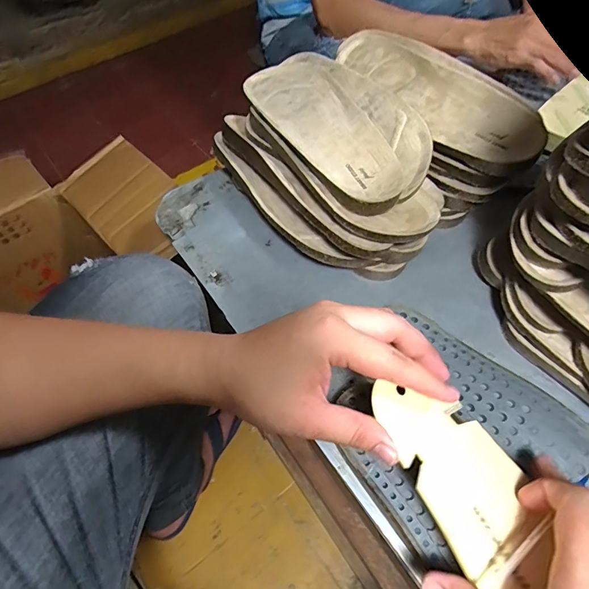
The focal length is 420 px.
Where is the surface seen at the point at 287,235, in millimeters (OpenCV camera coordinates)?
(-7, -67, 477)

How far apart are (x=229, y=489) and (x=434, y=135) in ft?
2.280

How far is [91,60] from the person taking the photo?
5.864 ft

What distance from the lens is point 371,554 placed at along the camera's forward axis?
516mm

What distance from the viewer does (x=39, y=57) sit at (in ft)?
5.551

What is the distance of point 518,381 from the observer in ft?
1.310

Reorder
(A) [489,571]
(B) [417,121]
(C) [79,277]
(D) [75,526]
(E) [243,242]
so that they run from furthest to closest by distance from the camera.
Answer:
(E) [243,242] → (B) [417,121] → (C) [79,277] → (D) [75,526] → (A) [489,571]

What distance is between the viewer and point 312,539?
0.736 meters

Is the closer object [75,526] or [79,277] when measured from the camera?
[75,526]

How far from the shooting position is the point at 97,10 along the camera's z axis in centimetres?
174.9

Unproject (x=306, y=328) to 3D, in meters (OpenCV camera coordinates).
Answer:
(0.008, 0.023, 0.282)

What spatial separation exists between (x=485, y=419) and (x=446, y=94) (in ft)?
1.208

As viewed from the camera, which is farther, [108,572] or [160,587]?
[160,587]

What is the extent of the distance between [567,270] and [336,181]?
0.752 ft

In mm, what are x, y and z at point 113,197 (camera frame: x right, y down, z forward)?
(-312, -168, 723)

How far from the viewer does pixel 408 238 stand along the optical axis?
0.432 metres

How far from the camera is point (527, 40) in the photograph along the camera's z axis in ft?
1.946

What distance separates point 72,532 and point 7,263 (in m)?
0.639

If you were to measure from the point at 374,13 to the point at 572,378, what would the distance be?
0.629 metres

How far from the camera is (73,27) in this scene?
5.505ft

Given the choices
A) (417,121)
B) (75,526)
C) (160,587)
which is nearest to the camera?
(75,526)

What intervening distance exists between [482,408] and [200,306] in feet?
0.963

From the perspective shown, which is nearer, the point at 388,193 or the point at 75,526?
the point at 75,526
